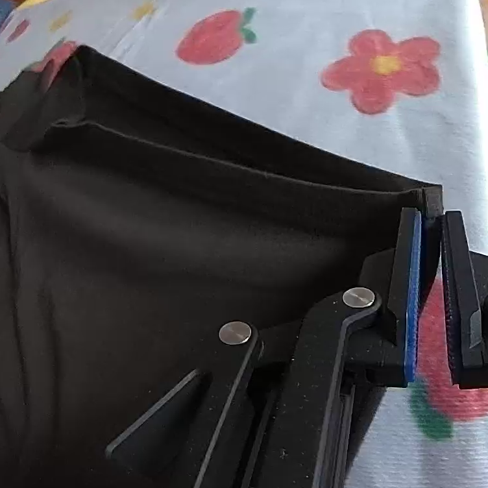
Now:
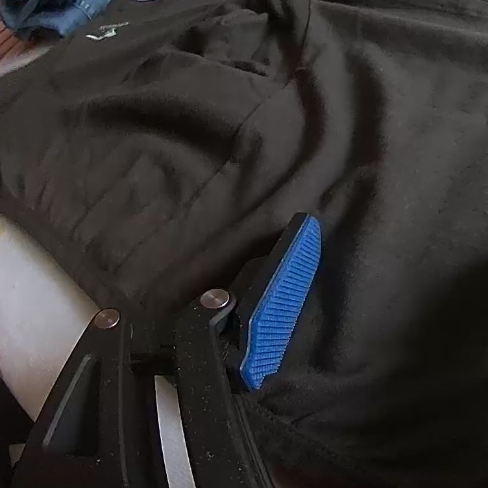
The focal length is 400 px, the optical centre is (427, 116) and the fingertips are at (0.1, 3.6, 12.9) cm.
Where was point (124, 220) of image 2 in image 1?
out of view
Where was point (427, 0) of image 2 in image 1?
[119, 152]
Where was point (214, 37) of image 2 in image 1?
out of view
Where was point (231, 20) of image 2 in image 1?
out of view
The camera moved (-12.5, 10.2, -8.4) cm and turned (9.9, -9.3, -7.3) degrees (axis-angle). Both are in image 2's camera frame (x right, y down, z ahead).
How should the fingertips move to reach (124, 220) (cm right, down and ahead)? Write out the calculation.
Same point in image 1: out of view, so can't triangulate
Depth ~ 12.0 cm
Right of the camera ~ -11.9 cm
Down from the camera ~ 4.1 cm
From the fingertips = (right, down, depth) - fingertips = (-11.9, 4.1, 12.0) - (0.1, 3.6, 12.9) = (-12.0, 0.5, -0.9) cm
Between the fingers? no
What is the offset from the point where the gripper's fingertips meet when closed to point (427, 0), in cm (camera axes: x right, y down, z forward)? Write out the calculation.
Same point in image 1: (119, 152)
Lens distortion: too large to triangulate
Depth ~ 24.9 cm
Right of the camera ~ 0.0 cm
Down from the camera ~ -7.4 cm
From the fingertips = (right, down, depth) - fingertips = (0.0, -7.4, 24.9) - (0.1, 3.6, 12.9) = (-0.1, -11.0, 12.0) cm
Between the fingers? no
